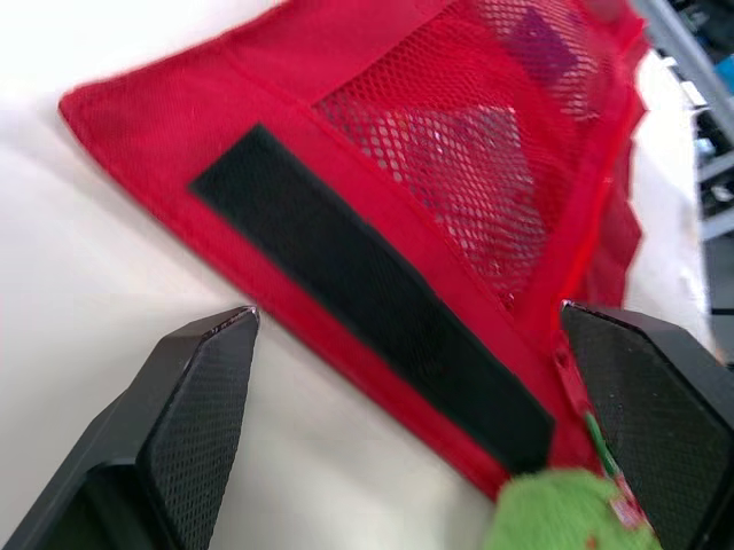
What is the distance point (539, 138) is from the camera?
18.3 cm

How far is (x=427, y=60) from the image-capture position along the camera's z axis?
16.0 cm

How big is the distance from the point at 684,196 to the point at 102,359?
1.227ft

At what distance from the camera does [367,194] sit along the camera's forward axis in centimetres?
11.9

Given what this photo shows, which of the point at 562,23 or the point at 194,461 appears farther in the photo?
the point at 562,23

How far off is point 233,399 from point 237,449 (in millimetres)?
14

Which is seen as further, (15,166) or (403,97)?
(403,97)

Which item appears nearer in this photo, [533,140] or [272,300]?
[272,300]

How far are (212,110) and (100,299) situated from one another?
4.9 centimetres

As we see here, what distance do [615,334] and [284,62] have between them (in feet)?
0.35

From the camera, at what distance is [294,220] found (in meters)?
0.10

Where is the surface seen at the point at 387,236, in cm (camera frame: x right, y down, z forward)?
(0.5, -1.1, 11.8)

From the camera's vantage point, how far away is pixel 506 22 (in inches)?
8.06

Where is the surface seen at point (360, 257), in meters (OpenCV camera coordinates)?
(-0.002, -0.005, 0.112)

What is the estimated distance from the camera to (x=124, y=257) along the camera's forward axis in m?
0.09

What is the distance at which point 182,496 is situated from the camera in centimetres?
6.4

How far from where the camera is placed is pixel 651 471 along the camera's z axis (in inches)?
2.77

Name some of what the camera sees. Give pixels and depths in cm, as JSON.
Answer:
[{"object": "black strip", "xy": [367, 298], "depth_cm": 11.0}]
